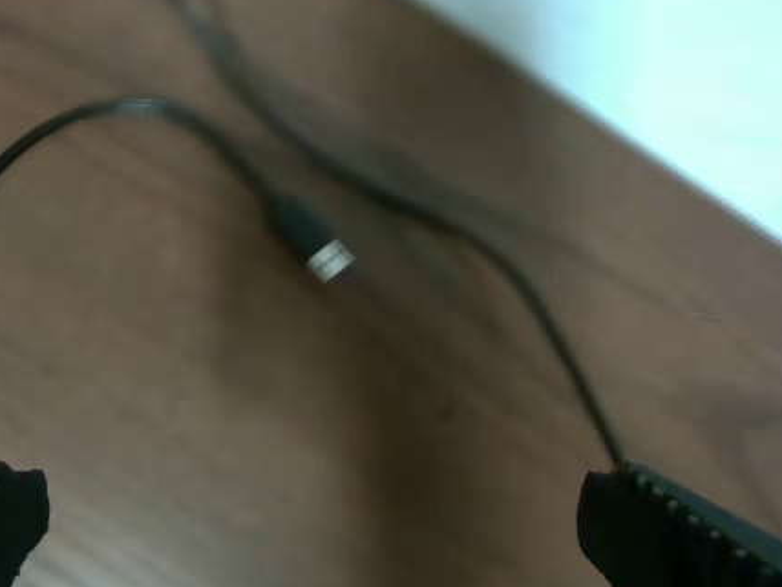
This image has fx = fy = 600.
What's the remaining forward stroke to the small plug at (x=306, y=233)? About 17.5 cm, forward only.
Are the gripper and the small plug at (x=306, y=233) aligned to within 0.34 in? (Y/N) N.
